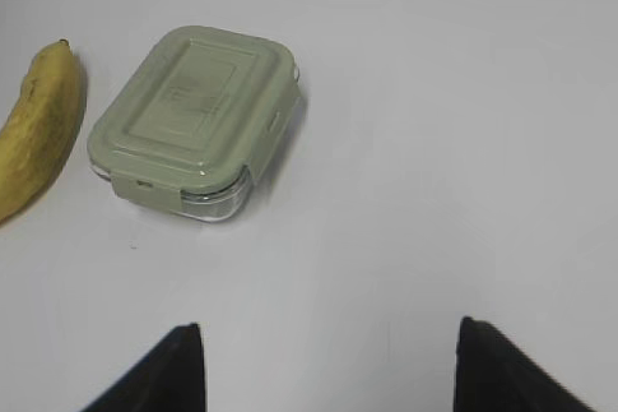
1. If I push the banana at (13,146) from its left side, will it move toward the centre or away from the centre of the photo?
toward the centre
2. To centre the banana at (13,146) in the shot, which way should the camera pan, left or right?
left
